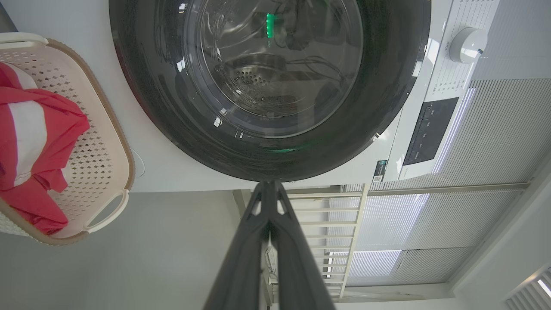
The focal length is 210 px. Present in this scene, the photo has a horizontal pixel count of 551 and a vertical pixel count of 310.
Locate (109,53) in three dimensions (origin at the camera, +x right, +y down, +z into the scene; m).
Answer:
(-0.298, -0.177, 0.362)

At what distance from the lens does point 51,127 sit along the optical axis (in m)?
0.314

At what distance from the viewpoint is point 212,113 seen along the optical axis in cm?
44.2

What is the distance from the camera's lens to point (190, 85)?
16.33 inches

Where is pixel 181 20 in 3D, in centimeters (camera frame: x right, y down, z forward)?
(-16.0, -22.3, 34.8)

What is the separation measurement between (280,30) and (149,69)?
0.240 metres

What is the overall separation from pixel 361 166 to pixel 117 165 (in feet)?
1.776

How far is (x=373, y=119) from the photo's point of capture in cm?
37.8

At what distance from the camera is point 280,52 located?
400 mm

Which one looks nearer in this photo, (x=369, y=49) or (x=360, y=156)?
(x=369, y=49)

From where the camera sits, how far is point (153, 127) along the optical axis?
44.0 cm

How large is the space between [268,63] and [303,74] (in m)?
0.071

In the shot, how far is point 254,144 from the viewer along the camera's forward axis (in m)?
0.443

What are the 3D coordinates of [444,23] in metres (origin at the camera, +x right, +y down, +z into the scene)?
(0.273, -0.209, 0.324)

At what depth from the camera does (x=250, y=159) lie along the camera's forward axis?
44.3 centimetres

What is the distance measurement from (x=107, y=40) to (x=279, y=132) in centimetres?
35.5

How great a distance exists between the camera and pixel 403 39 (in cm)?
30.2

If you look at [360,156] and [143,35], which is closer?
[143,35]

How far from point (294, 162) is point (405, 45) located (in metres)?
0.273

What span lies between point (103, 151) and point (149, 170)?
0.334ft
